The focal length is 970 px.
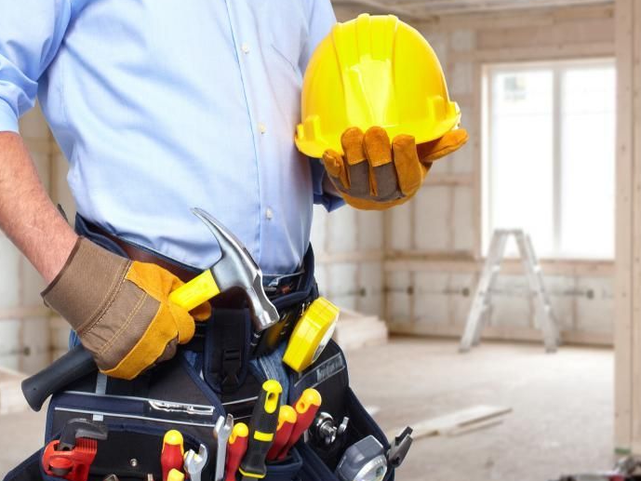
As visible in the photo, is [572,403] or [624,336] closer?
[624,336]

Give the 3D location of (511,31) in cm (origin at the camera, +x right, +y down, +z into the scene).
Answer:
(190, -209, 966)

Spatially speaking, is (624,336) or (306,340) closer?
(306,340)

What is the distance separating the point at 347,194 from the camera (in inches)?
59.9

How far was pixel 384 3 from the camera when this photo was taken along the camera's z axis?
920 cm

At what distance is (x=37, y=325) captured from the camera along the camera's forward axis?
24.3ft

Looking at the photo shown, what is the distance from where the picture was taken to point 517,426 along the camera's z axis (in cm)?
594

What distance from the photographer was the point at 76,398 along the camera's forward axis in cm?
131

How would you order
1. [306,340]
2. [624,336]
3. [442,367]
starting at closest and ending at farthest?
1. [306,340]
2. [624,336]
3. [442,367]

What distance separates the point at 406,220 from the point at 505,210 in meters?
1.08

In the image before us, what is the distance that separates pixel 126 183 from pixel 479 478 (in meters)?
3.88

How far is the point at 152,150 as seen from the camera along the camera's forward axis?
1335 mm

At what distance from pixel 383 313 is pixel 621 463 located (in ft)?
19.6

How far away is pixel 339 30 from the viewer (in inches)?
60.4

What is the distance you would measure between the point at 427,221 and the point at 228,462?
29.8ft

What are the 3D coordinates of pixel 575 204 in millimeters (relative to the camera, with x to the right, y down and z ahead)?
(2509, -357, 9524)

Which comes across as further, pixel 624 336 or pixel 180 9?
pixel 624 336

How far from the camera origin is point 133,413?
1.30m

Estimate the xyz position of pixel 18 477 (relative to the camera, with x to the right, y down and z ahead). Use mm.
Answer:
(-410, 321, 1314)

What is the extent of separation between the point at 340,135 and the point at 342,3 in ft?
25.7

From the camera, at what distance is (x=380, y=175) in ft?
4.62

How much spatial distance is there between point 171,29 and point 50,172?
6340mm

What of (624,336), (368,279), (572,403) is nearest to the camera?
(624,336)
